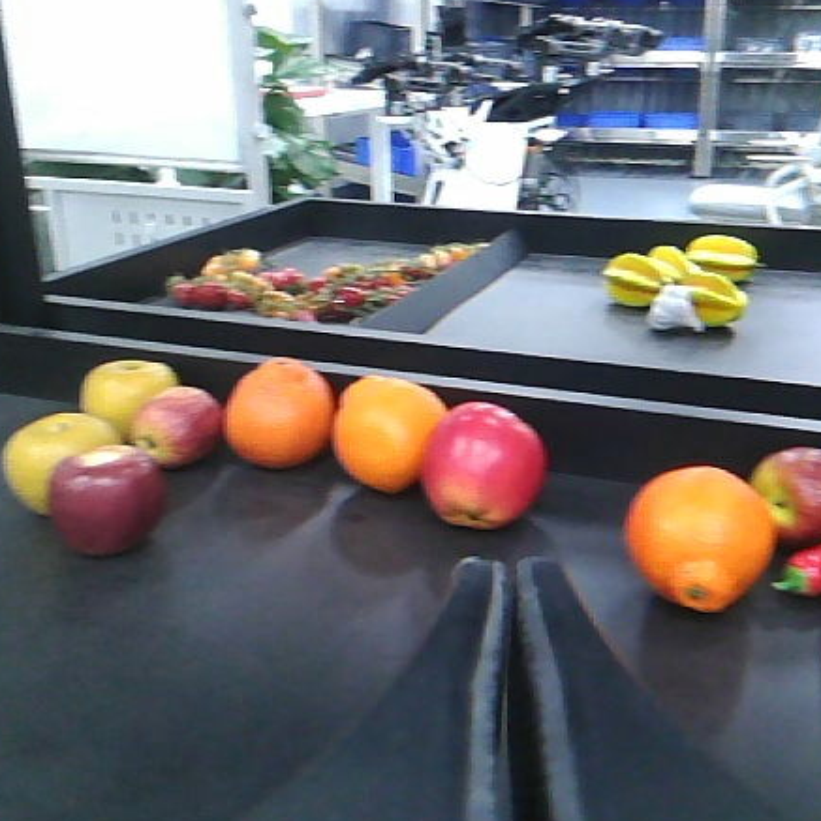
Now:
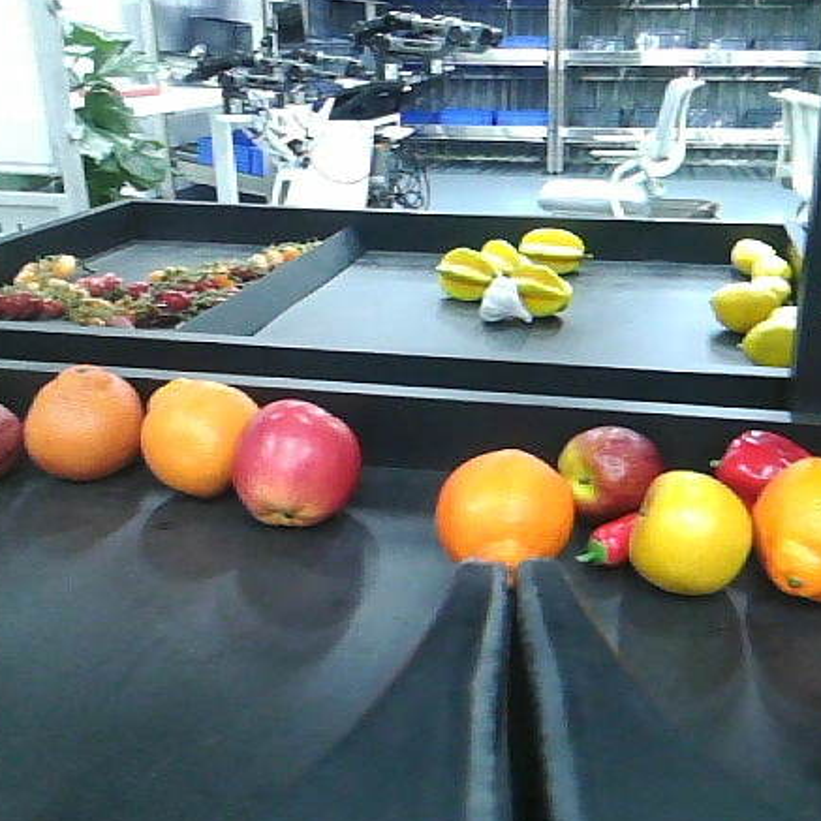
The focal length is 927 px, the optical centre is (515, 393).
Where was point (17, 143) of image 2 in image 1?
[208, 141]
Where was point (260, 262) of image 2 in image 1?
[428, 261]
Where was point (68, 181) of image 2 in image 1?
[252, 178]
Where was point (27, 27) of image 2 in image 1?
[224, 30]
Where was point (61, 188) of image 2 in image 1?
[245, 185]
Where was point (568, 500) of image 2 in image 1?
[769, 524]
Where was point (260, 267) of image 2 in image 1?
[429, 267]
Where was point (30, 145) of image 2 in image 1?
[220, 143]
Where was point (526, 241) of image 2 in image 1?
[694, 248]
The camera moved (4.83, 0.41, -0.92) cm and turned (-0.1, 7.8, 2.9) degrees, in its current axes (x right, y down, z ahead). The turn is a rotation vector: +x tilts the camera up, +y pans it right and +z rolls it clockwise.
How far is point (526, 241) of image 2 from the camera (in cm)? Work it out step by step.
Same point in image 1: (694, 248)
Lens distortion: small
Without the rotation = (694, 248) rotated by (0.1, -7.8, -2.9) degrees = (558, 243)
Parallax in x = 558 - 526 = 32 px
Pixels from centre = 558 - 515 = 43 px
Depth = (focal length × move right - pixels from centre × move ahead) / parallax = (927 × 4.83 - 43 × (-0.92)) / 32 = (4477.41 - (-39.56)) / 32 = 4516.97 / 32 = 141.2 cm
